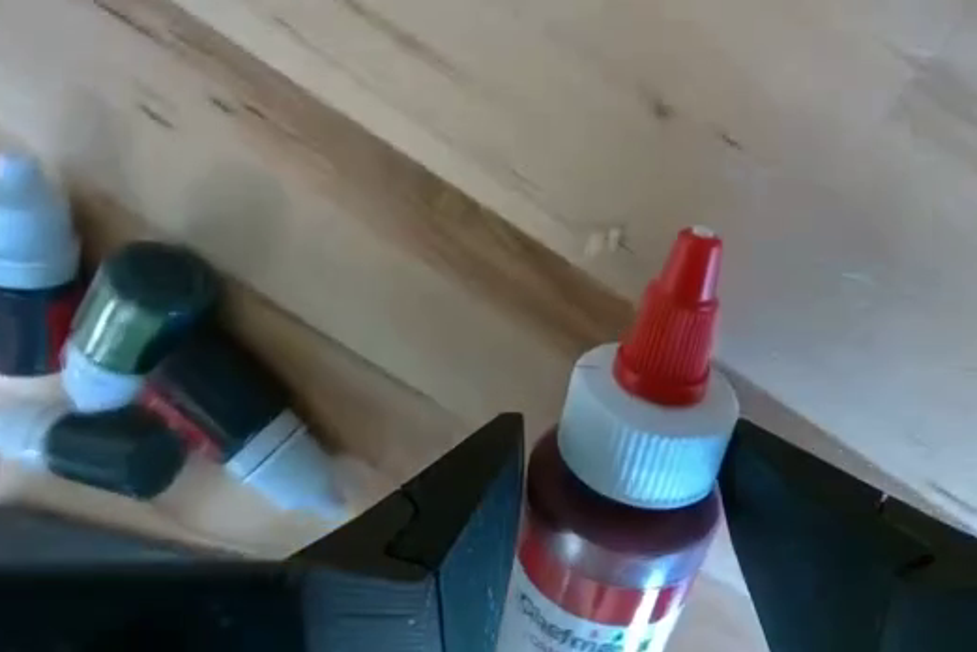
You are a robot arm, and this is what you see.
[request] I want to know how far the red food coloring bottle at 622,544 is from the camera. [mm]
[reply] About 89 millimetres.
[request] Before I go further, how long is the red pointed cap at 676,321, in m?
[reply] Roughly 0.026 metres.
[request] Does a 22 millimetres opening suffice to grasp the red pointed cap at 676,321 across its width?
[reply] yes
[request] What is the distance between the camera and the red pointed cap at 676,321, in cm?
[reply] Depth: 8.7 centimetres.
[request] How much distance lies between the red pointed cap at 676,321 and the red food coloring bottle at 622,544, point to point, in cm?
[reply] It comes to 3.4 centimetres.
